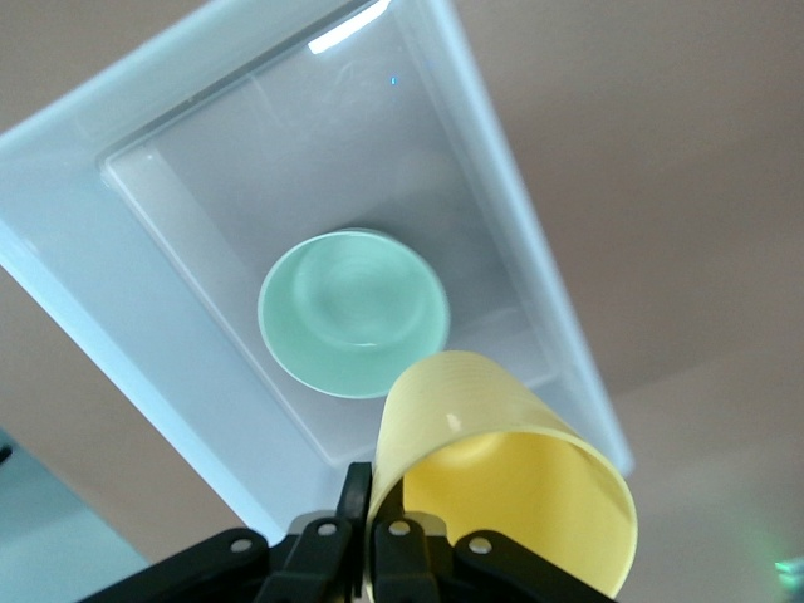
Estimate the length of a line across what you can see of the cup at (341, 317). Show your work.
Real size ≈ 12.2 cm
Endpoints: (281, 366), (418, 256)
Apparent size = √((418 - 281)² + (366 - 256)²) = 176 px
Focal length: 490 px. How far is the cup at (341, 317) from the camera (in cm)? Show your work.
Depth = focal length · real size / apparent size = 490 · 12.2 / 176 = 34.0 cm
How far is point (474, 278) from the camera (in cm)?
34.5
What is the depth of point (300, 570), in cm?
9.6
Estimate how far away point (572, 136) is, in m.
0.30
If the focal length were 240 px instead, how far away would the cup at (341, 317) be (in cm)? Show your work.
Depth = focal length · real size / apparent size = 240 · 12.2 / 176 = 16.6 cm
